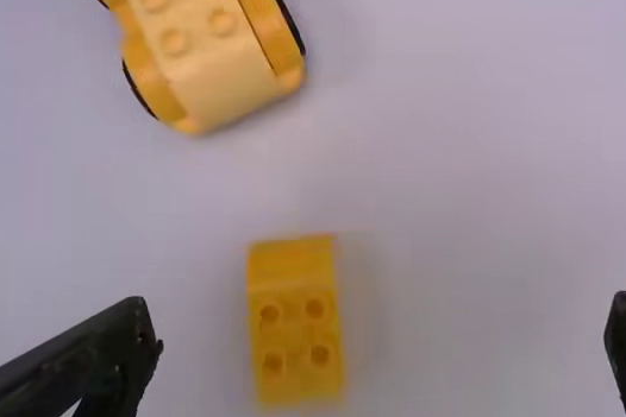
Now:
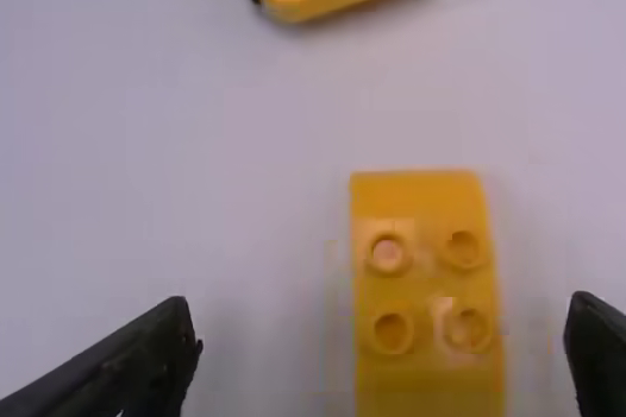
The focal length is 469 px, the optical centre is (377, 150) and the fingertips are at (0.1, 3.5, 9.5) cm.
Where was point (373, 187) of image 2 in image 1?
[261, 258]
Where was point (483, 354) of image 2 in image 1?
[333, 376]
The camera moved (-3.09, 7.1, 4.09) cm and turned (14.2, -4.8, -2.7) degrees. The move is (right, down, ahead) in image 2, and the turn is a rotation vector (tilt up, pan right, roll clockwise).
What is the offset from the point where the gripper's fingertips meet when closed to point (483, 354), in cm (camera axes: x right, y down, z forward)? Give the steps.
In image 1: (333, 376)
Lens distortion: small
With the camera's turn undone = (333, 376) rotated by (-14.2, 4.8, 2.7) degrees = (353, 539)
Parallax in y = 539 - 354 = 185 px
Pixels from centre = 539 - 150 = 389 px
Depth = (focal length * move down - pixels from centre * move ahead) / parallax = (469 * 7.1 - 389 * 4.09) / 185 = (3329.9 - 1591.01) / 185 = 1738.89 / 185 = 9.4 cm
Right of the camera = (x - centre x) * depth / focal length = (483 - 377) * 9.4 / 469 = 2.1 cm
Down from the camera = (y - centre y) * depth / focal length = (354 - 150) * 9.4 / 469 = 4.1 cm
From the fingertips = (right, down, depth) - fingertips = (2.1, 4.1, 9.4) - (0.1, 3.5, 9.5) = (2.0, 0.6, -0.1) cm
Would the fingertips close on that exact spot? maybe
